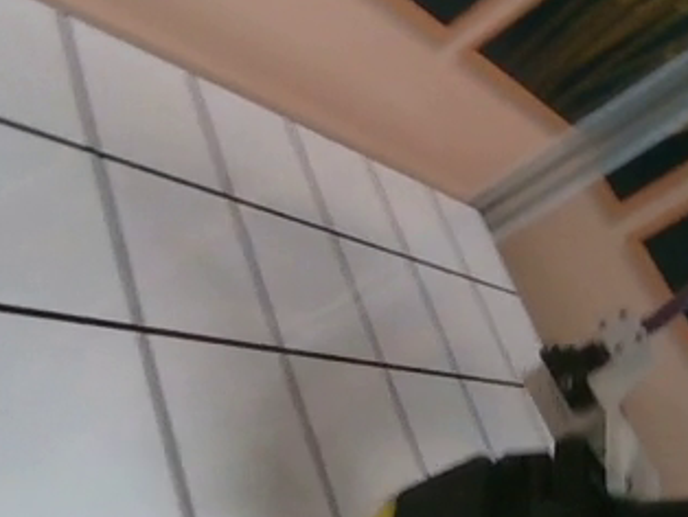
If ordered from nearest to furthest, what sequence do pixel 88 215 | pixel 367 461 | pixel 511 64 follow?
pixel 88 215 → pixel 367 461 → pixel 511 64

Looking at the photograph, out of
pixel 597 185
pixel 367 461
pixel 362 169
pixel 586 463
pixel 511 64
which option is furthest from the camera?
pixel 597 185

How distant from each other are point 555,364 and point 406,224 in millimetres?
352

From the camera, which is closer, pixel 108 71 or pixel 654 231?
pixel 108 71

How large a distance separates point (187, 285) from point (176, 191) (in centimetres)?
6.2

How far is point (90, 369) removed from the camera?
1.145 feet

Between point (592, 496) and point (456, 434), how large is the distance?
0.918 ft

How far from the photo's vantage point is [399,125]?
0.750 meters

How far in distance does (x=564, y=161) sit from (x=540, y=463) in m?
0.608

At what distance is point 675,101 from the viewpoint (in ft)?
2.719

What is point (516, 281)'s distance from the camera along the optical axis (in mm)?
906

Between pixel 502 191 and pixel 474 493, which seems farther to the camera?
pixel 502 191

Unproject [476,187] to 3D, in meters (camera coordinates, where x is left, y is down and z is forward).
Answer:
(-0.134, -0.073, 0.897)

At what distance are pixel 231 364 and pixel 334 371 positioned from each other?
0.087m

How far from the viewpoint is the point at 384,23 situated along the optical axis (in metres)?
0.630

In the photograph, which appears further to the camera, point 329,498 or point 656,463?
point 656,463

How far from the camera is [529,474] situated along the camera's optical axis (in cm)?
31.0

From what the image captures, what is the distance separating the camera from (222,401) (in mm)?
403

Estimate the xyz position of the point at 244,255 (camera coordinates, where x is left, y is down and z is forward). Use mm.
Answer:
(56, -2, 486)

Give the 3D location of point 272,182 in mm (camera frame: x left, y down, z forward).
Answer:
(46, -49, 557)

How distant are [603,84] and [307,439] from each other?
51.6cm

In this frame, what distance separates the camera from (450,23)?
2.154 ft

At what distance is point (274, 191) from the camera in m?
0.555
